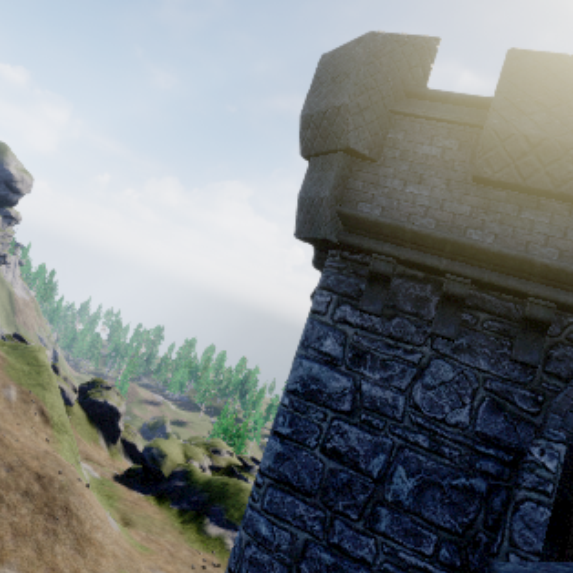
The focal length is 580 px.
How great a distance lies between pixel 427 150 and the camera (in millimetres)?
8696

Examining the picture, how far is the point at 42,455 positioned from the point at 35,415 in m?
5.54

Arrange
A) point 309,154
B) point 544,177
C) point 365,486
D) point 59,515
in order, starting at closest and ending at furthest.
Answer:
1. point 544,177
2. point 365,486
3. point 309,154
4. point 59,515

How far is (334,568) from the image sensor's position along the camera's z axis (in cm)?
865

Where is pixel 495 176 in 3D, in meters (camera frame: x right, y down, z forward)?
(2.68, -1.51, 8.15)

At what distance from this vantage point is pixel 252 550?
29.3 feet

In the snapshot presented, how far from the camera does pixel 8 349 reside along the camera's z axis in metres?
42.1

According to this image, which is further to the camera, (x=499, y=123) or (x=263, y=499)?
(x=263, y=499)

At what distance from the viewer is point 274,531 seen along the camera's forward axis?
888 centimetres

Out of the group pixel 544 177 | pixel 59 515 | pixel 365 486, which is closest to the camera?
pixel 544 177

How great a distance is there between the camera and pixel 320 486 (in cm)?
884

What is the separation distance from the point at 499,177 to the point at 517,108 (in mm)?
924

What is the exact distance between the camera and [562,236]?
816cm

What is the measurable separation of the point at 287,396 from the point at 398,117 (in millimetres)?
4499

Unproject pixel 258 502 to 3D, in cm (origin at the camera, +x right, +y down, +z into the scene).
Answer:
(-49, 308, 906)

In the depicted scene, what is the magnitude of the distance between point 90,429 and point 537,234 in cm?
5810

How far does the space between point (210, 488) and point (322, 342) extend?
1470 inches

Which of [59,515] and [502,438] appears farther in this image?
[59,515]

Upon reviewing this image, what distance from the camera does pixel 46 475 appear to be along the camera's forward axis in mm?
29243

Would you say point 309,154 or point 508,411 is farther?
point 309,154

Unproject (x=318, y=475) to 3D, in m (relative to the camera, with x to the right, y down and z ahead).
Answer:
(0.36, 2.59, 8.86)

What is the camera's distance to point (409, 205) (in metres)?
8.64

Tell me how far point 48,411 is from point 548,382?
3467 cm
